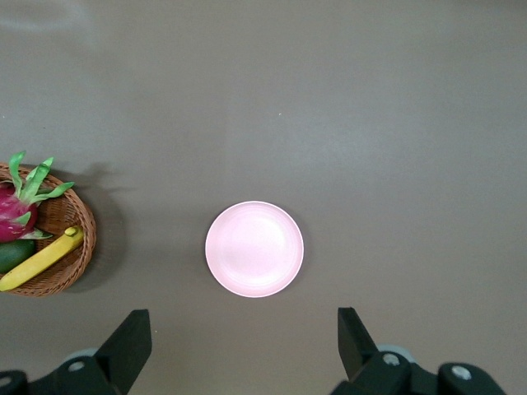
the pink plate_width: 20 centimeters.
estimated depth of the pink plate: 65 centimeters.
